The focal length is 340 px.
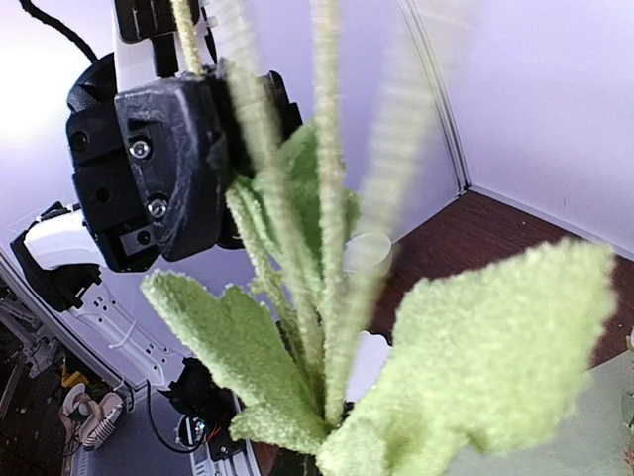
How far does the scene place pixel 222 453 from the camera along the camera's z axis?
476 millimetres

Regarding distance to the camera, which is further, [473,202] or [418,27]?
[473,202]

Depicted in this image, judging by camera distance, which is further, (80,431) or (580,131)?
(80,431)

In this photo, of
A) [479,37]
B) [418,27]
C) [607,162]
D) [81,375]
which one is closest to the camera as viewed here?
[607,162]

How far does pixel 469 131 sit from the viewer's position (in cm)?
71.8

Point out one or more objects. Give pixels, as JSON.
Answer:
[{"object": "fuzzy leaves", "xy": [495, 367]}]

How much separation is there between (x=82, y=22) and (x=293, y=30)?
0.411 metres

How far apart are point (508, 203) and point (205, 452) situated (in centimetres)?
81.3

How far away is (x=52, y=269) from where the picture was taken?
31.1 cm

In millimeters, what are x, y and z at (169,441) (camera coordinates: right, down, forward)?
(-300, 406, 532)

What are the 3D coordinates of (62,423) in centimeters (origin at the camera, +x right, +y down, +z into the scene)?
(-71.7, 52.0, 63.5)

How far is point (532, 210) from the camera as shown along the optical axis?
631 millimetres

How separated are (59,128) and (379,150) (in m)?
0.676

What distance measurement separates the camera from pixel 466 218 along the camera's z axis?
0.711 metres

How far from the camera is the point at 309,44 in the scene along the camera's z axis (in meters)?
0.586

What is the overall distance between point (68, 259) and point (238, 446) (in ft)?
1.344

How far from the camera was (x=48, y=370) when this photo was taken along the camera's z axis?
36.54 inches

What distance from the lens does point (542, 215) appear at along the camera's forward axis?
608mm
